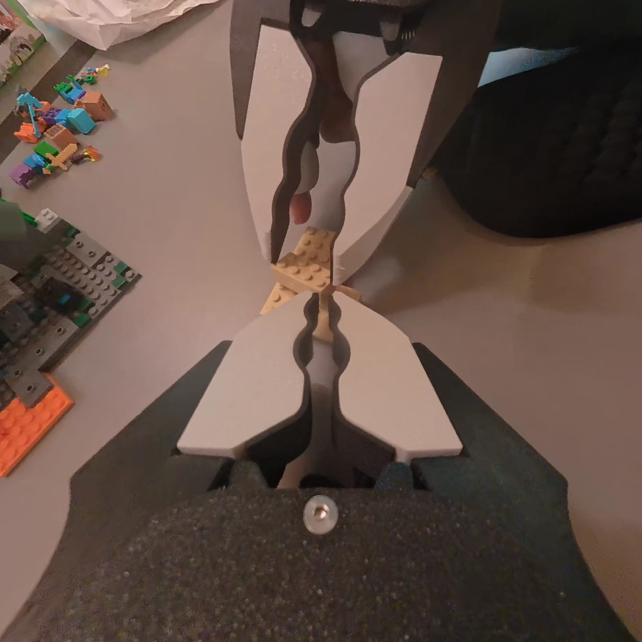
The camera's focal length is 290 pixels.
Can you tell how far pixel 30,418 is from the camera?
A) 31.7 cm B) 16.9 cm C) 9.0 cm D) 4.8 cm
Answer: B) 16.9 cm
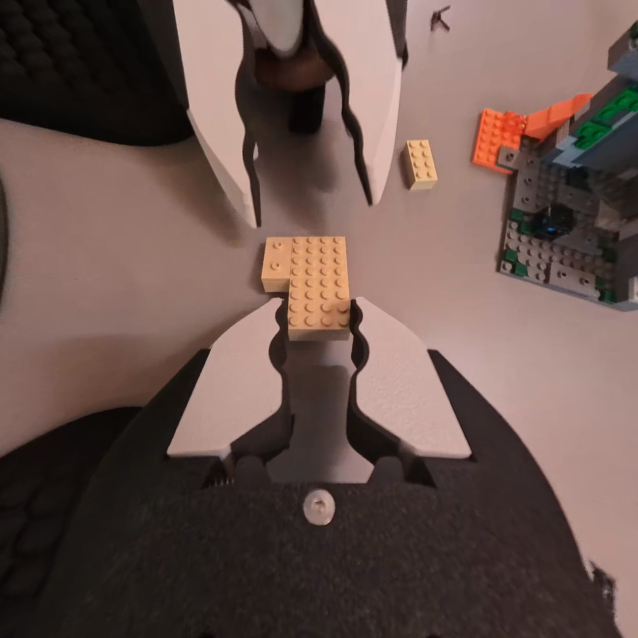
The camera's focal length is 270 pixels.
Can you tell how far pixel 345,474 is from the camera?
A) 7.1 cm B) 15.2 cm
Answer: B) 15.2 cm
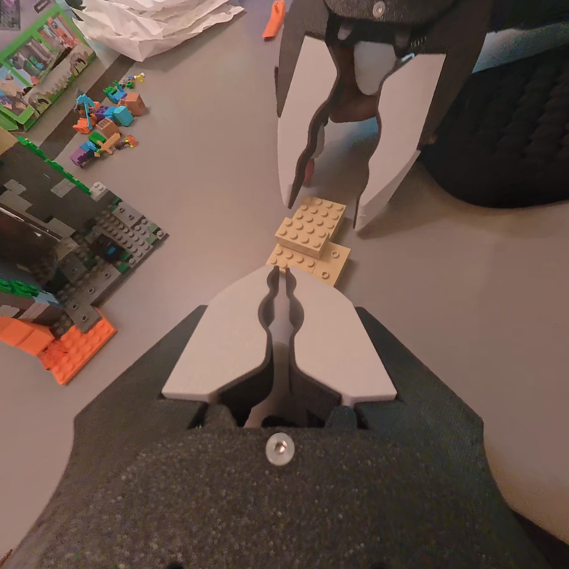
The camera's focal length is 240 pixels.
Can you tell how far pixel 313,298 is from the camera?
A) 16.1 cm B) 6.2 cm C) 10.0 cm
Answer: C) 10.0 cm
